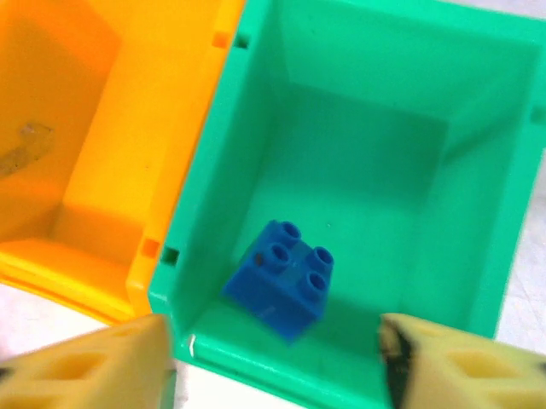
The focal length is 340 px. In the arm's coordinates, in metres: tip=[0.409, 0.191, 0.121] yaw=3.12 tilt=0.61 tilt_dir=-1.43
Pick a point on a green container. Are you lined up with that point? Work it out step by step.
Green container: pixel (378, 123)
Where the gripper would land, going straight down: (293, 291)
Offset right in the image ≈ 0.052 m
Offset up in the image ≈ 0.096 m
Image right, in the arm's axes = (cos(yaw), sin(yaw)) = (cos(3.12), sin(3.12)) = (-1.000, 0.022)
Image up, in the arm's axes = (-sin(yaw), cos(yaw)) = (-0.022, -1.000)
Move = offset right * image right + offset up * image up = 0.052 * (-1.000, 0.022) + 0.096 * (-0.022, -1.000) = (-0.054, -0.095) m
Goal = tip + move = (0.409, 0.191) + (-0.054, -0.095) = (0.355, 0.096) m
Distance to move = sqrt((-0.054)^2 + (-0.095)^2) = 0.109 m
Lined up (within 0.02 m)? 0.109 >= 0.02, so no
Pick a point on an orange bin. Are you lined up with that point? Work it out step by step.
Orange bin: pixel (108, 80)
Where the gripper would land, going straight down: (293, 291)
Offset right in the image ≈ -0.120 m
Offset up in the image ≈ 0.137 m
Image right, in the arm's axes = (cos(yaw), sin(yaw)) = (cos(3.12), sin(3.12)) = (-1.000, 0.022)
Image up, in the arm's axes = (-sin(yaw), cos(yaw)) = (-0.022, -1.000)
Move = offset right * image right + offset up * image up = -0.120 * (-1.000, 0.022) + 0.137 * (-0.022, -1.000) = (0.117, -0.140) m
Goal = tip + move = (0.409, 0.191) + (0.117, -0.140) = (0.526, 0.051) m
Distance to move = sqrt(0.117^2 + (-0.140)^2) = 0.182 m
Lined up (within 0.02 m)? 0.182 >= 0.02, so no
